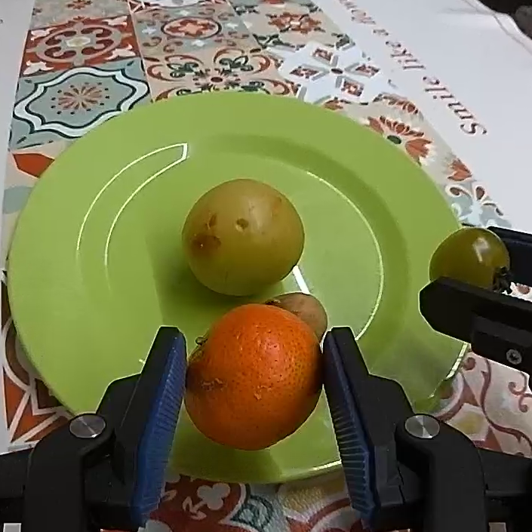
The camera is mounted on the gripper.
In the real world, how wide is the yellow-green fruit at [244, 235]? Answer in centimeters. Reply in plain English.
In reality, the yellow-green fruit at [244, 235] is 4.8 centimeters wide.

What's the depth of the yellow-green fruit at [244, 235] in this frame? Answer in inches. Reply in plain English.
Looking through the camera, the yellow-green fruit at [244, 235] is about 6.9 inches away.

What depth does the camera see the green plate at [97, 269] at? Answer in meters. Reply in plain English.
The green plate at [97, 269] lies at roughly 0.201 meters from the camera.

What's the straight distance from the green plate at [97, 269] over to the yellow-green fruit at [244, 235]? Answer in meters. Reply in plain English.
The vector from the green plate at [97, 269] to the yellow-green fruit at [244, 235] has a length of 0.073 meters.

